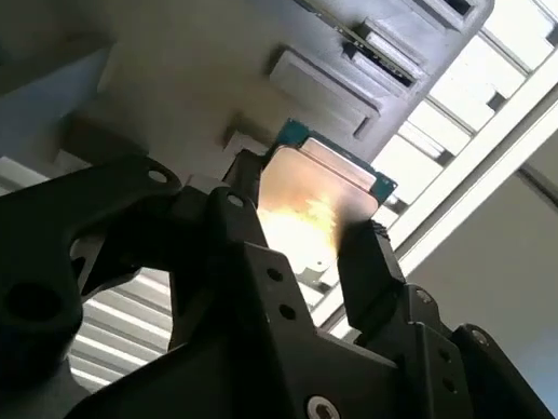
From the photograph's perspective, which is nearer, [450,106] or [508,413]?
[508,413]

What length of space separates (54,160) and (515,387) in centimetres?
24.8

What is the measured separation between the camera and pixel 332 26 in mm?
203

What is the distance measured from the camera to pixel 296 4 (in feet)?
0.662

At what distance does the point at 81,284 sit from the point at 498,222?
4.385 ft

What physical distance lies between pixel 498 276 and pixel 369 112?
1334 millimetres

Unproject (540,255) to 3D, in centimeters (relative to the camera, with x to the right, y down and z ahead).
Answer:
(81.8, 14.4, 129.5)

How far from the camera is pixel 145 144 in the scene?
0.238 metres

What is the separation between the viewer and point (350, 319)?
13.2 cm

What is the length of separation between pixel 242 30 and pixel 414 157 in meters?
0.118

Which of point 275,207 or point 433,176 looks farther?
point 433,176

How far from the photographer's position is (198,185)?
121 mm

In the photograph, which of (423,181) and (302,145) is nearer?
(302,145)

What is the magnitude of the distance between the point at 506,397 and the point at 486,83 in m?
0.183

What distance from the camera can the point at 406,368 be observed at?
0.087m

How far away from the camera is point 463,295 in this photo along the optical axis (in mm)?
1383

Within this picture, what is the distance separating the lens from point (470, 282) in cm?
135.4

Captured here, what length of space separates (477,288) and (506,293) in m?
0.108

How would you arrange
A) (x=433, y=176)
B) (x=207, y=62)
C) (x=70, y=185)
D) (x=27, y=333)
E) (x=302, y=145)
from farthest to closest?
1. (x=433, y=176)
2. (x=207, y=62)
3. (x=302, y=145)
4. (x=70, y=185)
5. (x=27, y=333)

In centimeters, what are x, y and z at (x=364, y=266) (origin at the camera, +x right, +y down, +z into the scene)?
(2.8, 1.8, 13.7)

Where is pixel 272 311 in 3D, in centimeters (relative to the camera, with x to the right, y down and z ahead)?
(-0.1, 1.8, 7.5)

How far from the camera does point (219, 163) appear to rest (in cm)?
24.3

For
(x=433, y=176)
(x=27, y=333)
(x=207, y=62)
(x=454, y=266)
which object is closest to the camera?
(x=27, y=333)
